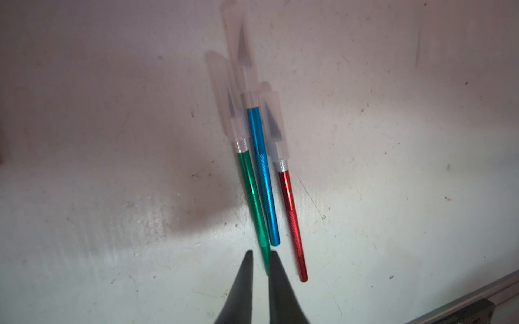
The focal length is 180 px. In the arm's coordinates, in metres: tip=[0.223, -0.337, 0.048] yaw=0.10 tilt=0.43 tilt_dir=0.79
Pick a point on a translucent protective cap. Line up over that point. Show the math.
Translucent protective cap: pixel (269, 98)
Going straight down, the gripper lands at: (243, 225)
Offset right in the picture ≈ 0.016 m
Offset up in the picture ≈ 0.080 m
Picture right, in the arm's axes = (cos(yaw), sin(yaw)) = (cos(0.10), sin(0.10)) = (0.995, 0.100)
Picture up, in the arm's axes = (-sin(yaw), cos(yaw)) = (-0.100, 0.995)
Move = offset right * picture right + offset up * picture up = 0.016 * (0.995, 0.100) + 0.080 * (-0.100, 0.995) = (0.008, 0.081) m
New position = tip + move = (0.223, -0.337) + (0.008, 0.081) = (0.231, -0.256) m
Length of the move = sqrt(0.008^2 + 0.081^2) = 0.081 m
Lined up before the move (within 0.02 m)? 0.081 >= 0.02, so no
